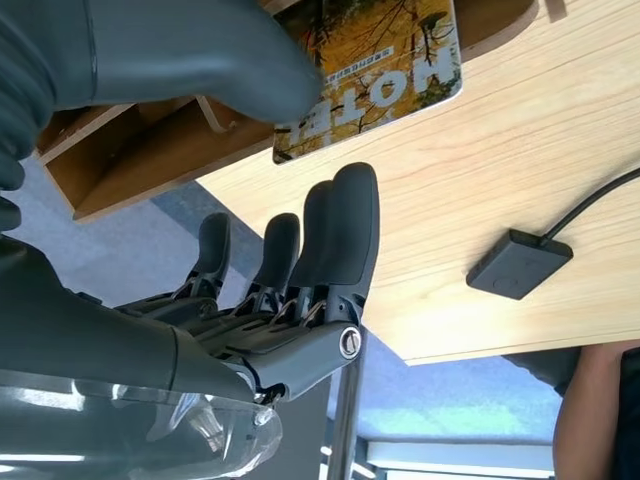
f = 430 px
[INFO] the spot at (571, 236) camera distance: 0.367 m
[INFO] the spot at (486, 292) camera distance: 0.437 m
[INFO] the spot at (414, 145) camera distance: 0.315 m
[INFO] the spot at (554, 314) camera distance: 0.454 m
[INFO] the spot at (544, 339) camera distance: 0.491 m
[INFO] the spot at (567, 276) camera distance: 0.407 m
